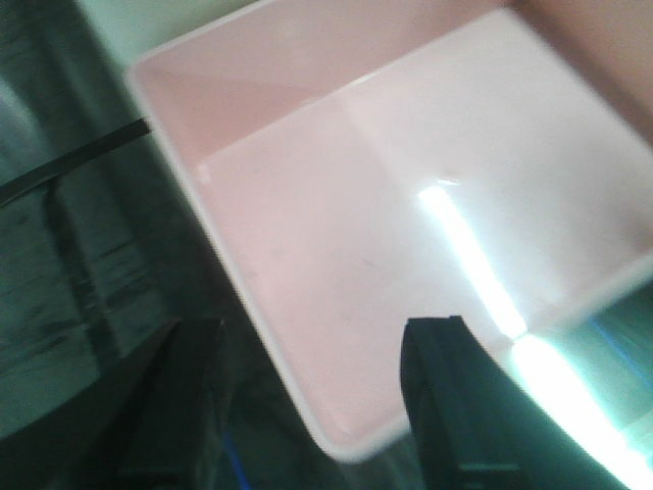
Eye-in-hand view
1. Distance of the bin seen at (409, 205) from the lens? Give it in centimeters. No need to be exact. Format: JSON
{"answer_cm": 33}
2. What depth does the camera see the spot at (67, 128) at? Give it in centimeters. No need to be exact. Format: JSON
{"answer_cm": 38}
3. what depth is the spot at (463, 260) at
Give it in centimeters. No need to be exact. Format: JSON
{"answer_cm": 31}
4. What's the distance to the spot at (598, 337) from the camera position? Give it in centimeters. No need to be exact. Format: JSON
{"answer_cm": 30}
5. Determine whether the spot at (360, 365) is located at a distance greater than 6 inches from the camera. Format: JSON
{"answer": true}
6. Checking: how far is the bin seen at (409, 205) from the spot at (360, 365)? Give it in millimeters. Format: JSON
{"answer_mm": 108}
